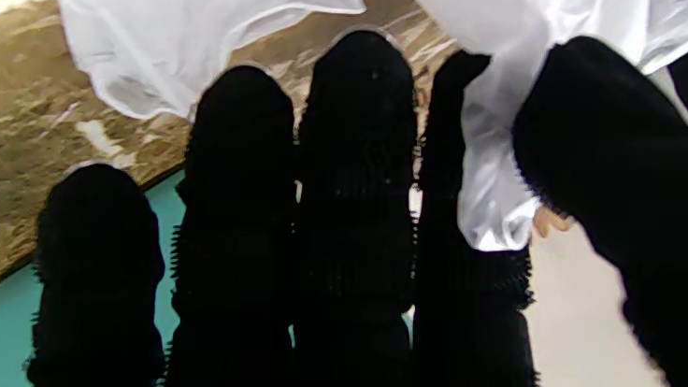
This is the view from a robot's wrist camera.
depth of the spot at pixel <128, 305> roughly 10.3 centimeters
Find the depth of the spot at pixel <485, 376>. roughly 9.4 centimeters
Can you estimate how far the spot at pixel <73, 139> is from the spot at pixel <376, 342>? roughly 12.2 centimeters
